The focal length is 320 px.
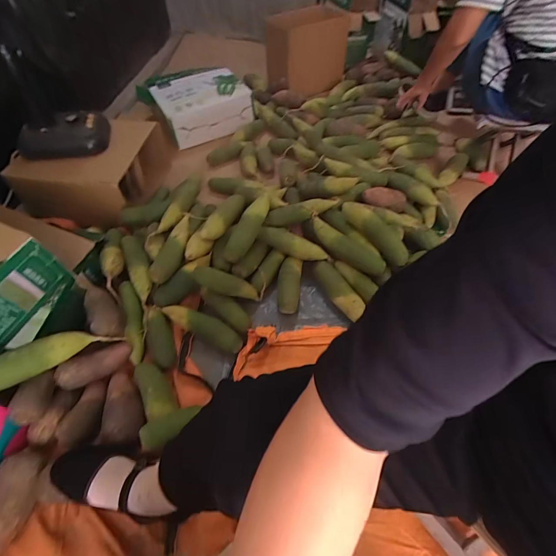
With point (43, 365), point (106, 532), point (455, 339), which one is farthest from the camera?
point (43, 365)

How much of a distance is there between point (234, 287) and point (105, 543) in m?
0.525

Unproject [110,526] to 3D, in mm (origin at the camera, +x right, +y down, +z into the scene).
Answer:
(-289, 427, 552)

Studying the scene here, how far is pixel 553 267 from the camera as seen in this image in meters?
0.147

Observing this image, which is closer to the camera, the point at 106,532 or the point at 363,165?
the point at 106,532

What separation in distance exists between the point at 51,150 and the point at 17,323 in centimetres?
61.5

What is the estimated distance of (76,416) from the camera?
0.623 m

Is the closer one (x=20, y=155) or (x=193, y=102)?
(x=20, y=155)

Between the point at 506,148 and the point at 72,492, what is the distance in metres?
1.616

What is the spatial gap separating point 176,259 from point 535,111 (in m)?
1.082

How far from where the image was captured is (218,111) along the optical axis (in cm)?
128.4

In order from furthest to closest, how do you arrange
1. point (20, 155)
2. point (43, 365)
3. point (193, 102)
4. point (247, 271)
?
1. point (193, 102)
2. point (20, 155)
3. point (247, 271)
4. point (43, 365)

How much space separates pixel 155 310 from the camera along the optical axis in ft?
2.577

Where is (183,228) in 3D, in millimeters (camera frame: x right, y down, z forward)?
(-244, -128, 831)

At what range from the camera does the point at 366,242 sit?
86.0 centimetres

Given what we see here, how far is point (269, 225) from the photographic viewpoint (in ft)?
2.971

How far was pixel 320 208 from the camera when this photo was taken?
899 millimetres

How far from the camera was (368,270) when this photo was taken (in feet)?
2.739

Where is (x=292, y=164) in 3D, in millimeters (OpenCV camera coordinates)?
(54, -434, 1224)

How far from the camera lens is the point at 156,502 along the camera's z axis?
0.473 metres

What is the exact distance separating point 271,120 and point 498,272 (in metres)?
1.422

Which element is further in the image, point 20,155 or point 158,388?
point 20,155

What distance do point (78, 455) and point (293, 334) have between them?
47.4 centimetres
